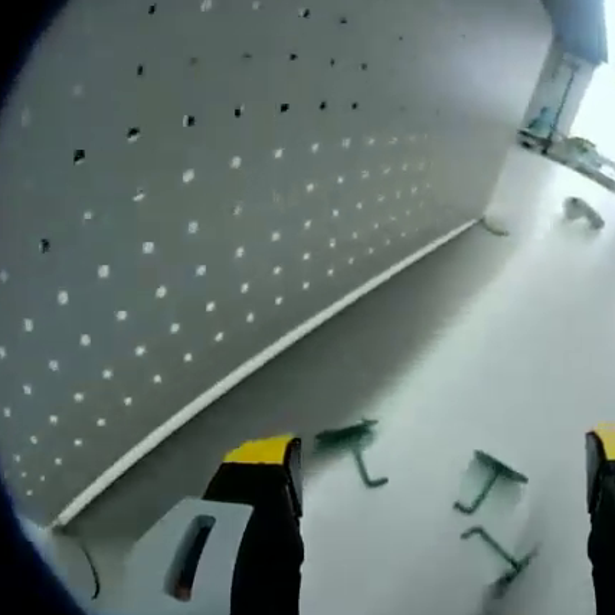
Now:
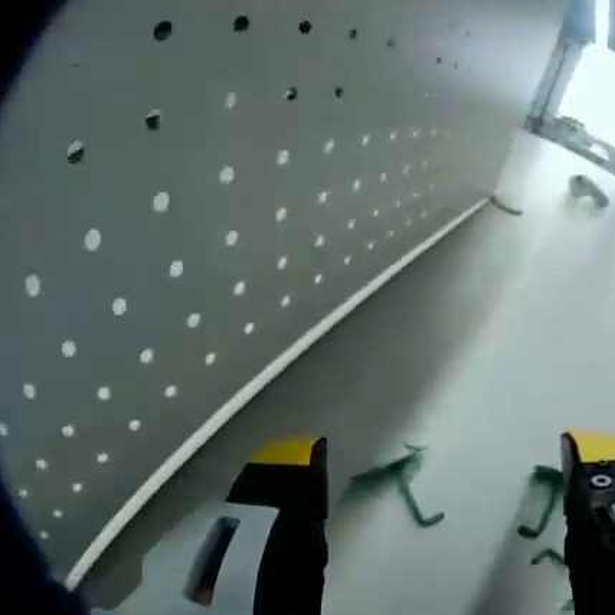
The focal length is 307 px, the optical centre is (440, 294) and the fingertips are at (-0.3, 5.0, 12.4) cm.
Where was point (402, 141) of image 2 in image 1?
[388, 159]
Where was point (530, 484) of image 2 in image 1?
[470, 467]
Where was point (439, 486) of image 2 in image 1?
[388, 457]
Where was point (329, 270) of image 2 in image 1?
[308, 280]
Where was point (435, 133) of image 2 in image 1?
[422, 152]
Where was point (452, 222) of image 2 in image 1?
[435, 242]
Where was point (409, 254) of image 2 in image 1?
[387, 271]
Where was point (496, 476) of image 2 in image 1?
[442, 458]
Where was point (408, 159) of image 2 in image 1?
[393, 177]
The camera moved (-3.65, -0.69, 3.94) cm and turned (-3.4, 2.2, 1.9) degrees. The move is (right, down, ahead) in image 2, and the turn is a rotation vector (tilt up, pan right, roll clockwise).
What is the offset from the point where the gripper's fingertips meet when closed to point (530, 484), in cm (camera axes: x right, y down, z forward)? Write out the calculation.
Match in image 1: (470, 467)
Lens distortion: too large to triangulate
Depth by eye ≈ 15.5 cm
Right of the camera ≈ 5.5 cm
Down from the camera ≈ 11.6 cm
From the fingertips = (right, down, depth) - fingertips = (5.5, 11.6, 15.5) - (-0.3, 5.0, 12.4) = (5.8, 6.6, 3.1) cm
Between the fingers? no
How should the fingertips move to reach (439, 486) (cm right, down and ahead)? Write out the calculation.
Match in image 1: (388, 457)
Lens distortion: too large to triangulate
Depth by eye ≈ 14.5 cm
Right of the camera ≈ -0.1 cm
Down from the camera ≈ 10.5 cm
From the fingertips = (right, down, depth) - fingertips = (-0.1, 10.5, 14.5) - (-0.3, 5.0, 12.4) = (0.2, 5.5, 2.1) cm
Between the fingers? no
